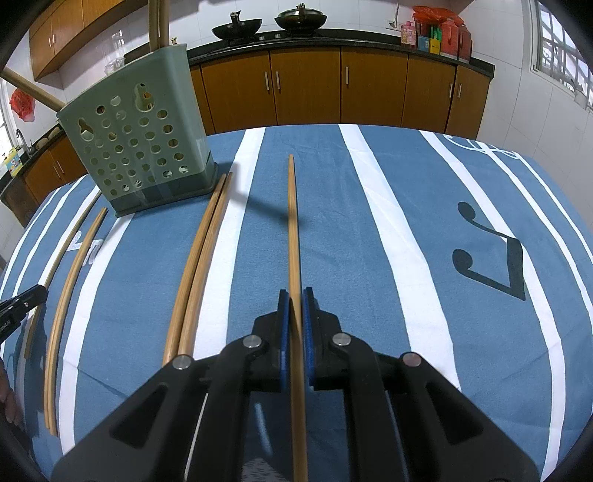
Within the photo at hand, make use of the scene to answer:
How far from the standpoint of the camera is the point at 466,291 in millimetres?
121

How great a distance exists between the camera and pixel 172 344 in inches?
4.29

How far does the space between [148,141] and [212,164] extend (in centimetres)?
7.8

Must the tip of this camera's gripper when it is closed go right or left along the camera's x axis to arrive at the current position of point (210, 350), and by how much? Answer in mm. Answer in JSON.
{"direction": "left", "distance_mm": 49}

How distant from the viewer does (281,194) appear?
0.194 m

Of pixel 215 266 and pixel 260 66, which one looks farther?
pixel 260 66

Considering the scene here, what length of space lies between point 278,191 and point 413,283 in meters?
0.132

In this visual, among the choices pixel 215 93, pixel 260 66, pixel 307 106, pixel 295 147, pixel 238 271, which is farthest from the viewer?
pixel 307 106

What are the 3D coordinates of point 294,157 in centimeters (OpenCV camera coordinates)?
(-0.2, -9.2, 23.5)

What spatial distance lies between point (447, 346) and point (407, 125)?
153.1 cm

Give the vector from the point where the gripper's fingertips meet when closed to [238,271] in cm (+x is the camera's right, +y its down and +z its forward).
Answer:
(-3.9, -1.7, 1.7)

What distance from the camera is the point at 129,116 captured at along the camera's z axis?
4.92 inches

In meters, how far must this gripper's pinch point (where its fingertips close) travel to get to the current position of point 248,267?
0.042

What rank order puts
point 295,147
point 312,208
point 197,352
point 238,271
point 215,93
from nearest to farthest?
point 197,352, point 238,271, point 312,208, point 295,147, point 215,93

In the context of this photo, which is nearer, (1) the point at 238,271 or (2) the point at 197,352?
(2) the point at 197,352

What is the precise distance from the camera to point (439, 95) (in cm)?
102.0

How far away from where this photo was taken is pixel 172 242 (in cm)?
16.7

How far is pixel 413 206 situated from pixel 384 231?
0.045 metres

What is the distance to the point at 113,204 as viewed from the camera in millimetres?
188

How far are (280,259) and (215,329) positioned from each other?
0.062 m

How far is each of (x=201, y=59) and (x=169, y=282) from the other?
1272 mm

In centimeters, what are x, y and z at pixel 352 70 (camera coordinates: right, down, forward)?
(31.0, -93.5, 95.9)

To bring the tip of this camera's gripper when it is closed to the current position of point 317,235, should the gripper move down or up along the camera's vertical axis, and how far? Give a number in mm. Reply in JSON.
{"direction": "up", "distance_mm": 41}

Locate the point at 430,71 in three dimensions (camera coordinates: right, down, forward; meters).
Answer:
(0.817, -1.034, 0.899)

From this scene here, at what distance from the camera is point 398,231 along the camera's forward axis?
159 millimetres

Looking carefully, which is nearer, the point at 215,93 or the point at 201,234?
the point at 201,234

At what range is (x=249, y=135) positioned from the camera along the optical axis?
0.280m
